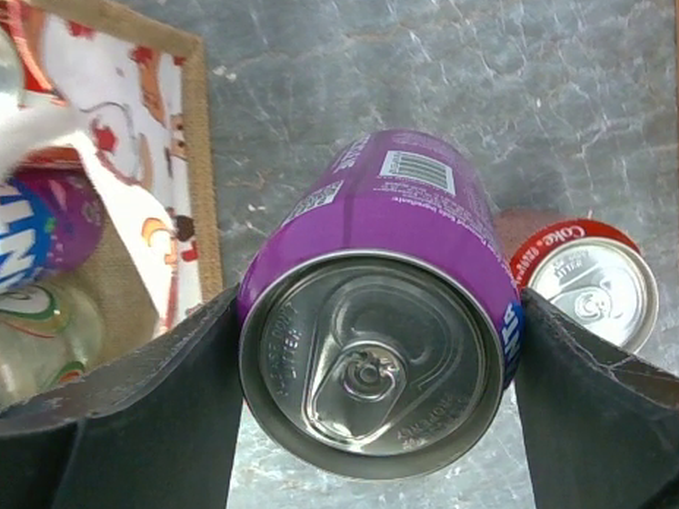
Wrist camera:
Question: Point to a purple can, then give the depth in cm.
Answer: (x=381, y=329), 11 centimeters

Question: Is the distance from the camera to the point at (x=290, y=265) smaller than the distance from the camera to the point at (x=180, y=144)?
Answer: Yes

Question: How far into the scene is the point at (x=650, y=155), counting from the camera? Report lengths in cm. A rough figure will do. Reply in plain English.
Answer: I'd estimate 32 centimeters.

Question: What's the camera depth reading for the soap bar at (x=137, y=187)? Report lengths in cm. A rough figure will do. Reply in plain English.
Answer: This photo doesn't show any soap bar.

Question: Give a pixel on a cola can, and its distance along the optical axis in cm.
Answer: (x=596, y=283), 22 centimeters

